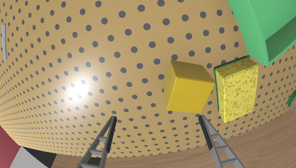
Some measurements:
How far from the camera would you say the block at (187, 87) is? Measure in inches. 5.3
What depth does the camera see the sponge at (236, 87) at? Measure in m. 0.149
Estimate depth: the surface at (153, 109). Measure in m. 0.214
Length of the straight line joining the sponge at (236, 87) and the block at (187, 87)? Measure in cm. 7.9
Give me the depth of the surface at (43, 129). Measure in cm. 27.8
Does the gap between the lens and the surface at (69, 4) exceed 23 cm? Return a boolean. False
